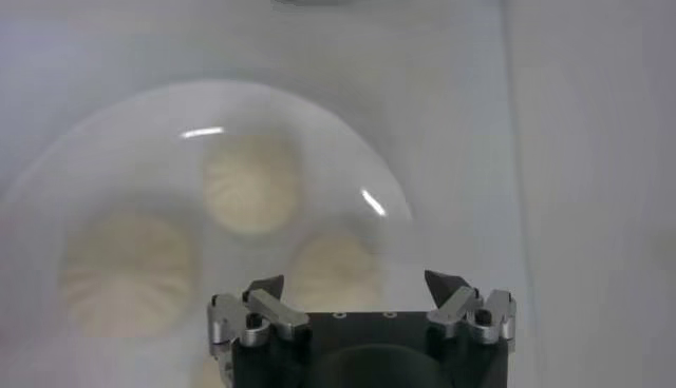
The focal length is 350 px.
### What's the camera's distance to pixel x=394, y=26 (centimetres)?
35.1 centimetres

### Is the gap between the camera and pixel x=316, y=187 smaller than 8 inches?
no

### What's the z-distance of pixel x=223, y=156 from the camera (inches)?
10.6 inches

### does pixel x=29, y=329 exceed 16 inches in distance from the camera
no

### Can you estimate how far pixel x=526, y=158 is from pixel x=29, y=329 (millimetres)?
459 millimetres

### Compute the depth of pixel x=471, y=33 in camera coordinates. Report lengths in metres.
0.388 metres

